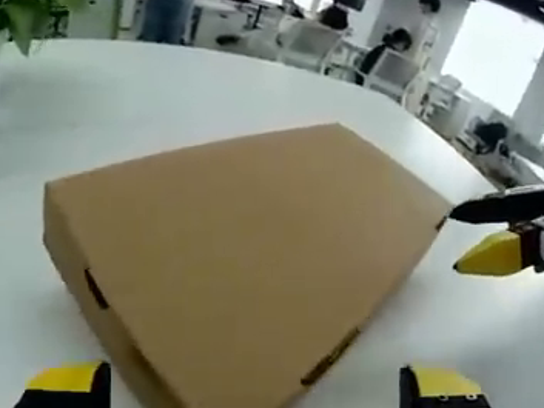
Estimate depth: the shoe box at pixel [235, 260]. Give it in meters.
0.145 m

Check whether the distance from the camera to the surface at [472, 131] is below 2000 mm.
no

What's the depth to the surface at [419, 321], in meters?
0.276 m

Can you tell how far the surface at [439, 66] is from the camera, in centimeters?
480.7 cm

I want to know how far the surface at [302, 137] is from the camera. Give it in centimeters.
27.6 cm

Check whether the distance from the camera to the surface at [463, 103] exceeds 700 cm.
no

